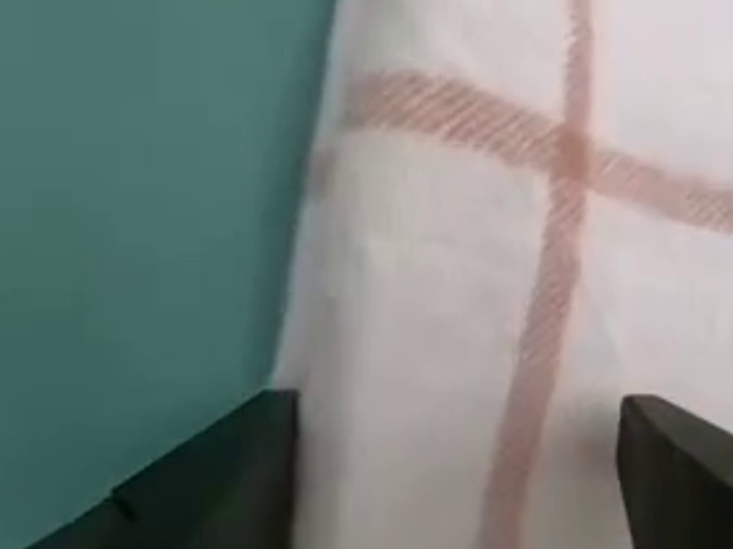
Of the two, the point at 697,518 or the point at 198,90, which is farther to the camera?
the point at 198,90

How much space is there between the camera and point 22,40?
12.8 centimetres

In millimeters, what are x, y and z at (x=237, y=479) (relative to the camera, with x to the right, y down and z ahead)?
(-12, 19, 78)

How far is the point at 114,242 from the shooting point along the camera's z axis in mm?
128

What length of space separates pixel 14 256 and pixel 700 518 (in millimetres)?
98

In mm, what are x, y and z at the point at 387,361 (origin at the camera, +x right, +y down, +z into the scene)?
(3, 11, 111)

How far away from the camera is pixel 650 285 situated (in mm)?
123

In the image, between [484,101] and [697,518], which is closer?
[697,518]

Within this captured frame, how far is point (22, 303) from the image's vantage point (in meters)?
0.124

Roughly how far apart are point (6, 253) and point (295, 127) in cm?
4.7

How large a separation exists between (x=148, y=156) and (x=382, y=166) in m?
0.039

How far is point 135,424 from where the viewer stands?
0.408ft

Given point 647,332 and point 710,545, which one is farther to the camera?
point 647,332

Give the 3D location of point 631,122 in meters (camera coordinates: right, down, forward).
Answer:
(0.039, -0.022, 0.126)

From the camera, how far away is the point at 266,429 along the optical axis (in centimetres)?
9.1

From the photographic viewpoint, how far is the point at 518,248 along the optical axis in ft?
0.383

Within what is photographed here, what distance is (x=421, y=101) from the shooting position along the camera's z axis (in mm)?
115

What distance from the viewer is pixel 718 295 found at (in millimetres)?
127

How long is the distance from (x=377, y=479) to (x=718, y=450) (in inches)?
1.68

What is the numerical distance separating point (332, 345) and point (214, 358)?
0.084 ft
